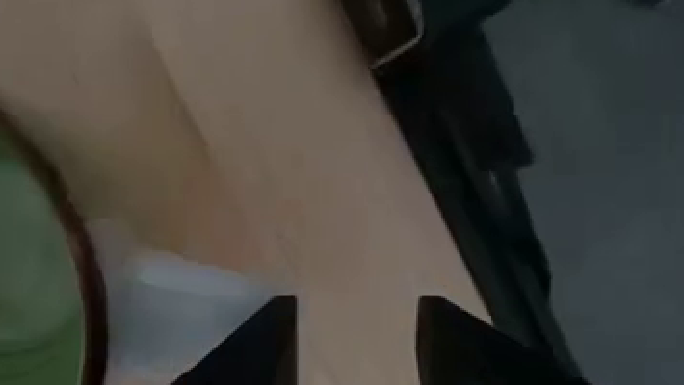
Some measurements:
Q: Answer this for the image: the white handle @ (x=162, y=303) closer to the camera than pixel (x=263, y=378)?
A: Nope
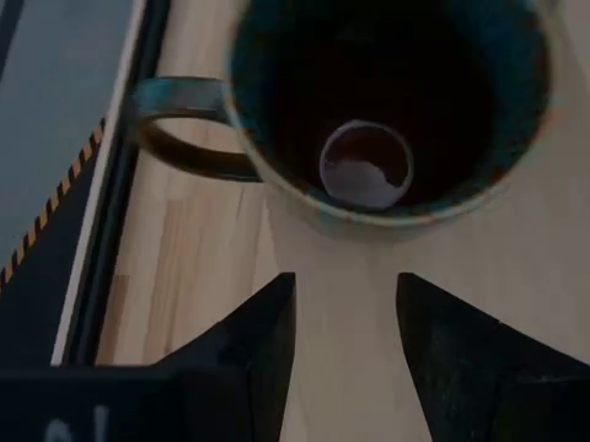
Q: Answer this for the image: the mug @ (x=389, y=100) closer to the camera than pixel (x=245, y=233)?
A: Yep
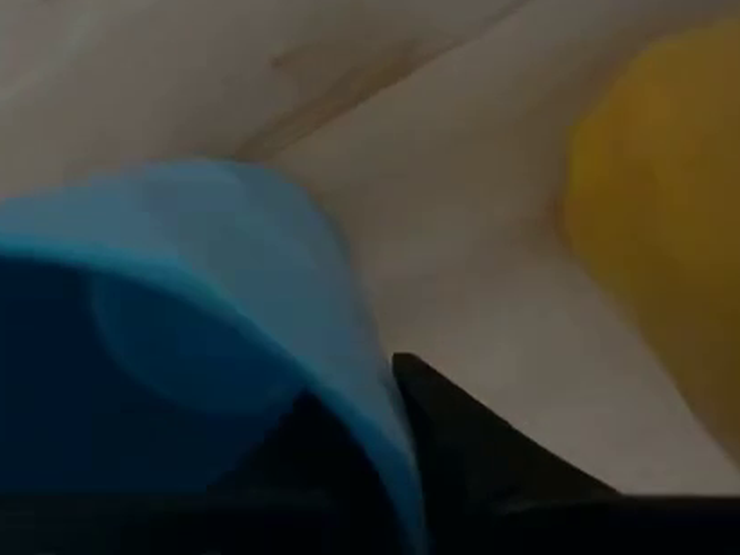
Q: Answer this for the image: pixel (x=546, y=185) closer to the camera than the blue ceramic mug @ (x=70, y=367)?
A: Nope
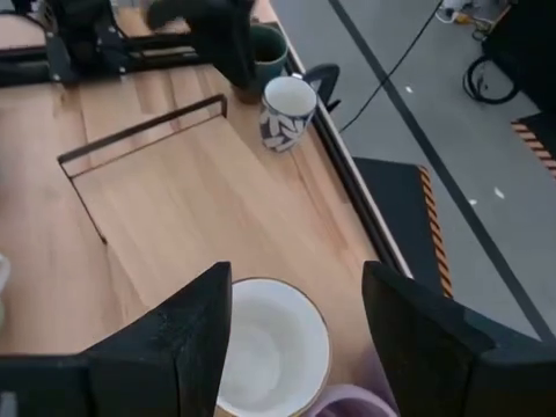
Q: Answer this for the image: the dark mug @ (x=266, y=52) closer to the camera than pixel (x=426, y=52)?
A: Yep
